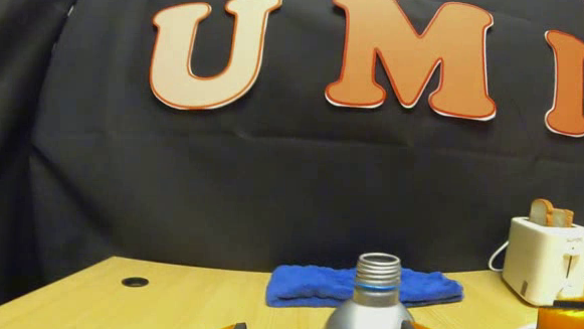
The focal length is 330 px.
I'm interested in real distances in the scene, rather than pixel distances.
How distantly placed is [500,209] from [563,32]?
588mm

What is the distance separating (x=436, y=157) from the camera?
1.930ft

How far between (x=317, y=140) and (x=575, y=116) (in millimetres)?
634

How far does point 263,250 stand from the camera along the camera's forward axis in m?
0.62

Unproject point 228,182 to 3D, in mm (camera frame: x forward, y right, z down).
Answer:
(605, -121, 38)

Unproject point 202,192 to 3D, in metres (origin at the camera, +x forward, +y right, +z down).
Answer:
(0.609, -0.175, 0.060)

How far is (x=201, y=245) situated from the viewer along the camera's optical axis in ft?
2.04

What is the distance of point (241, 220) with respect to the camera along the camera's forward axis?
24.12 inches

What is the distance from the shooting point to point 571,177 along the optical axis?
534mm

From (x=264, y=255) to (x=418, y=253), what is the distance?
32.2 cm

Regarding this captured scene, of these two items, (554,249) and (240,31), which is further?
(240,31)

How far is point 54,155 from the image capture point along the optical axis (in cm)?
60.3

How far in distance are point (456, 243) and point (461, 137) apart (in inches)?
10.30

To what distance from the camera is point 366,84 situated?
579mm

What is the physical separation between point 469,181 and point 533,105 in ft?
0.89

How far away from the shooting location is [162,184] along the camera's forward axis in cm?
61.0

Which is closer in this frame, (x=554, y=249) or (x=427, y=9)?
(x=554, y=249)

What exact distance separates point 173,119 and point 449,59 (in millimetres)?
570

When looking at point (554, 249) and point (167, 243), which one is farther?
point (167, 243)

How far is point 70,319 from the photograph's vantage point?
0.33 meters

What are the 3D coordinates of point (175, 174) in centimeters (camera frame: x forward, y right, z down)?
(60.8, -23.1, 1.9)
